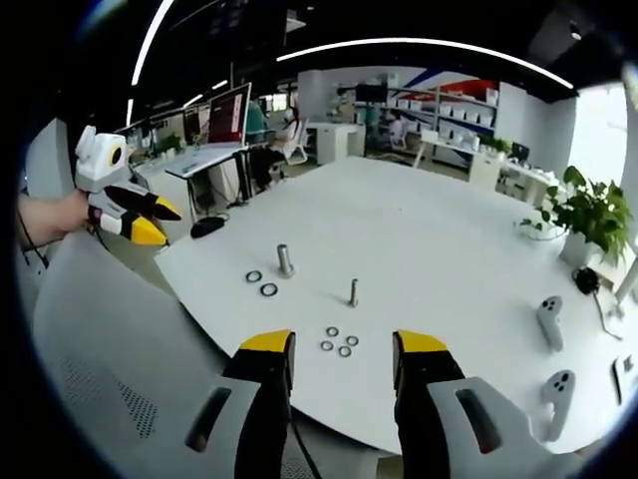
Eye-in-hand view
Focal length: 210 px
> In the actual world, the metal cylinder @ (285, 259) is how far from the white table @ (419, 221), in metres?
0.399
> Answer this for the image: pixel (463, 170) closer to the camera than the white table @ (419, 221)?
No.
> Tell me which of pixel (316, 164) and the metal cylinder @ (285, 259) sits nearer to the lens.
metal cylinder @ (285, 259)
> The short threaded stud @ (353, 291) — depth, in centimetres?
31.7
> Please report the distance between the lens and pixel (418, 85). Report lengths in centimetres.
387.7
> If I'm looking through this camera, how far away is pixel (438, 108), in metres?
3.809
